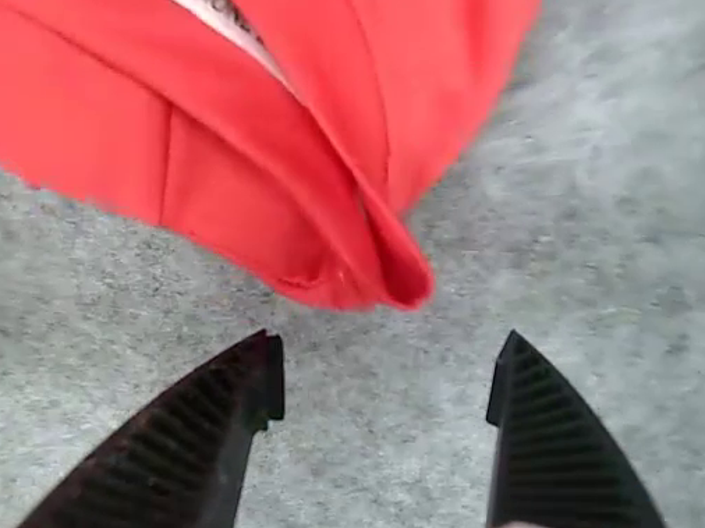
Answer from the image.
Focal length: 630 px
What's the z-distance of the spot at pixel (234, 265) from the camera (inches)? Just the number.

6.7

What's the z-distance of the spot at pixel (544, 78) from the camera (inches)? Just the number.

5.6

What's the z-distance of the spot at pixel (407, 272) from the camera (inches)? Just the number.

6.0

What's the z-distance of the spot at pixel (482, 119) from the camera (inches)? Just the number.

5.6

What's the z-distance of the spot at pixel (188, 484) from the camera (inches)? Just the number.

3.6

What's the z-distance of the spot at pixel (687, 123) from the camera (inches)? Just the number.

5.7

Tell me the distance between the camera and the spot at pixel (316, 357). (Unit: inches) Just the number.

7.4

What distance is there between the spot at pixel (188, 484) and the spot at pixel (407, 272) (inches)? Just the number.

3.1

